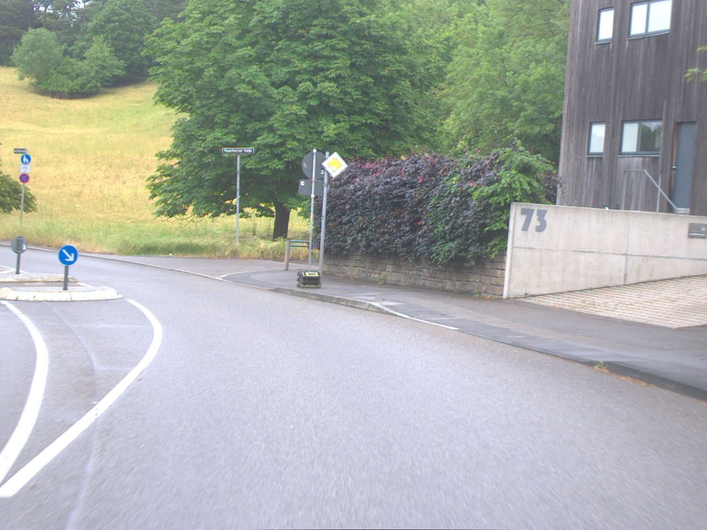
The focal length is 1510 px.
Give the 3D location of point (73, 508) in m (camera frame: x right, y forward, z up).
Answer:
(-1.56, 8.46, -1.35)

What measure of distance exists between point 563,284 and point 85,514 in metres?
21.3

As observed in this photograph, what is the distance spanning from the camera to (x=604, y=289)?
29.3 metres

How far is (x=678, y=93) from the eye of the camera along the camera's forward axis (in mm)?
34805

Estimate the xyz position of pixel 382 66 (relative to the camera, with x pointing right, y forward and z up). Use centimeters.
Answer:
(114, 5878, 766)

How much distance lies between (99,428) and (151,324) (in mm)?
12035

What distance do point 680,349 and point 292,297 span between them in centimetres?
1375

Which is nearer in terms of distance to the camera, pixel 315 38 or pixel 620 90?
pixel 620 90

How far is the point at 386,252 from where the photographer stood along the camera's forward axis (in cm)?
3536

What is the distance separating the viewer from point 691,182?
113 ft

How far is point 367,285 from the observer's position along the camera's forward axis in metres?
34.4

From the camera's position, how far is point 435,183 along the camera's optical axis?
33486 millimetres

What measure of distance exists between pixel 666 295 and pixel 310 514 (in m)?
20.5

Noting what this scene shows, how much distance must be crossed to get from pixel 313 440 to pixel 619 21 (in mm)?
28210

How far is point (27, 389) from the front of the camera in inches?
576

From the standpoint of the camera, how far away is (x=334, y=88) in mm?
54374

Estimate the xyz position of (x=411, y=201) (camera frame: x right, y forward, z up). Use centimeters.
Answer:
(128, 3343, 140)

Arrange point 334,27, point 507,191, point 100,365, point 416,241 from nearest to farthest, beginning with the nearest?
1. point 100,365
2. point 507,191
3. point 416,241
4. point 334,27

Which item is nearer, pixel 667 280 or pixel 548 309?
pixel 548 309

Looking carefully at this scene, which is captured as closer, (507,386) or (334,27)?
(507,386)

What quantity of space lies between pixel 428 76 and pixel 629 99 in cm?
2066

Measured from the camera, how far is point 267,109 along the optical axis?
5523cm

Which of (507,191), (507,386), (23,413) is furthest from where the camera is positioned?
(507,191)
